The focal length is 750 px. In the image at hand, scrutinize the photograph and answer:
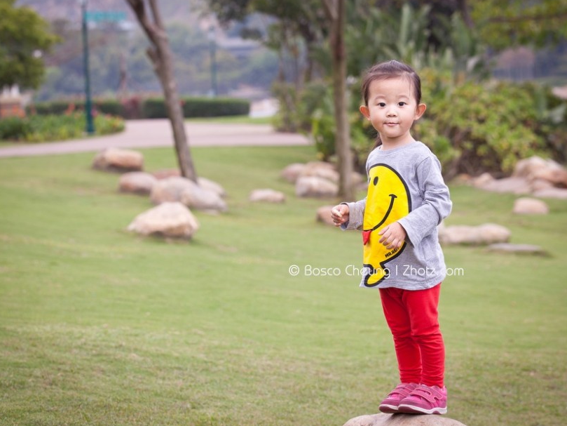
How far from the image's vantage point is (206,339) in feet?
16.9

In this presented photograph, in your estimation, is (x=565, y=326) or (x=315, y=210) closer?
(x=565, y=326)

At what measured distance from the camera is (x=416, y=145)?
9.76 ft

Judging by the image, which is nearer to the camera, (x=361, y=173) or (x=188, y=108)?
(x=361, y=173)

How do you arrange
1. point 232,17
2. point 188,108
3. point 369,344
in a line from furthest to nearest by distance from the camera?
point 188,108 > point 232,17 > point 369,344

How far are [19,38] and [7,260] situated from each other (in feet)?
62.2

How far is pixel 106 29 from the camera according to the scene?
7051 cm

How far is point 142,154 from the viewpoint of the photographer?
1804 centimetres

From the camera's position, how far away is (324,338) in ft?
17.9

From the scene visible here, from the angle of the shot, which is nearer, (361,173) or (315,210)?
(315,210)

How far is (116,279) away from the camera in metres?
6.73

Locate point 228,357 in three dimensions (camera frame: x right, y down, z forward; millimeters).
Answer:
(-351, 916, 4786)

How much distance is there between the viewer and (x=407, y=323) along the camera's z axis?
120 inches

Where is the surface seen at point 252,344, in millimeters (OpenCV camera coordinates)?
(-210, 893, 5137)

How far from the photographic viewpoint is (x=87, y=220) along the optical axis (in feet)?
32.4

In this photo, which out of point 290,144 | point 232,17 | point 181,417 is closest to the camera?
point 181,417

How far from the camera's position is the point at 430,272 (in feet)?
9.65

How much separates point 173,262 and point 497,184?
970 centimetres

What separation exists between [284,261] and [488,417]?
4556 millimetres

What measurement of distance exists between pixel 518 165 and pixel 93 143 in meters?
11.2

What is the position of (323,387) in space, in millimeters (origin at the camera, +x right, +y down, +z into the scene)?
(234, 1020, 4404)

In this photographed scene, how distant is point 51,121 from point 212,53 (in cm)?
3000

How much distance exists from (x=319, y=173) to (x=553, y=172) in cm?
476
